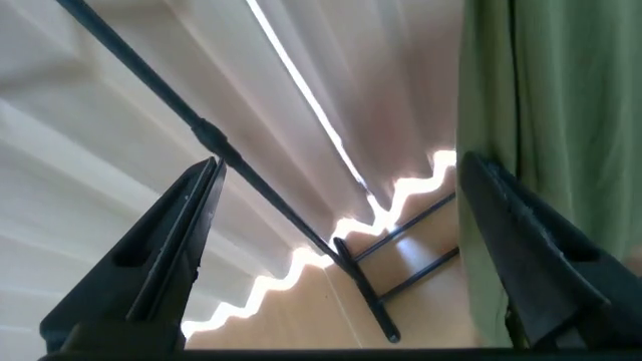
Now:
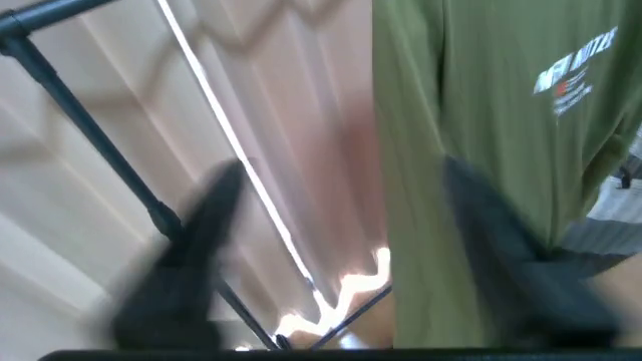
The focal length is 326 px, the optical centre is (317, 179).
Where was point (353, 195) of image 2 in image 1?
[410, 95]
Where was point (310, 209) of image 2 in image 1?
[362, 113]
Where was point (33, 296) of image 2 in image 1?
[113, 205]
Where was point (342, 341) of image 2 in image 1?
[399, 244]
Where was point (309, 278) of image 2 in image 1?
[362, 183]
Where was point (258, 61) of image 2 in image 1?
out of view
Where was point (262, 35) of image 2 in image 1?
out of view
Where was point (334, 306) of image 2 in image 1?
[388, 208]
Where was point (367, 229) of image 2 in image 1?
[425, 132]
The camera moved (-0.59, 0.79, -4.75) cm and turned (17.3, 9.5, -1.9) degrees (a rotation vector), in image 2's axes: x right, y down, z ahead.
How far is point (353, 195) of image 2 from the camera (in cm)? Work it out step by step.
Match in image 1: (410, 95)
Lens distortion: small
With the camera's turn undone = (410, 95) rotated by (-17.3, -9.5, 1.9) degrees = (352, 199)
Disparity in y = 199 - 195 = 4 px, too small to triangulate
Estimated depth ≈ 92.8 cm
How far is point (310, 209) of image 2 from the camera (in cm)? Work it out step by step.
Match in image 1: (362, 113)
Lens distortion: small
With the camera's turn undone = (362, 113) rotated by (-17.3, -9.5, 1.9) degrees = (307, 213)
Disparity in y = 213 - 209 = 4 px, too small to triangulate
Estimated depth ≈ 87.7 cm
